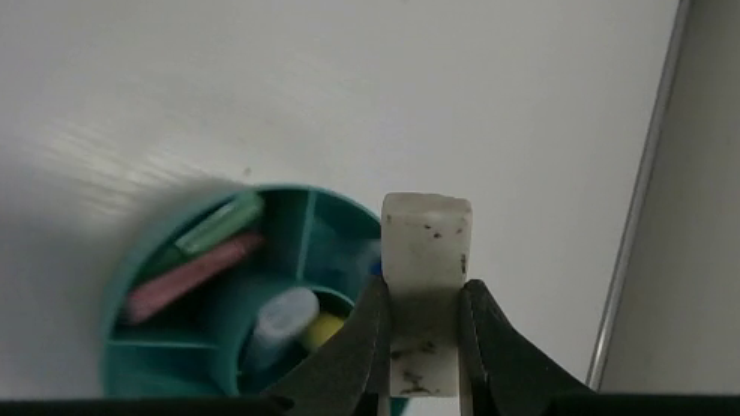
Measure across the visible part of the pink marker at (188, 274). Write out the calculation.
Physical size ≈ 7.5 cm
Endpoints: (124, 314), (255, 233)
Size in the image = √((255 − 124)² + (314 − 233)²) = 154 px
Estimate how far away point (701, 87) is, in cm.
60.9
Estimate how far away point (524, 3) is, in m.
0.47
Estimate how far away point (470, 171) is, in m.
0.44
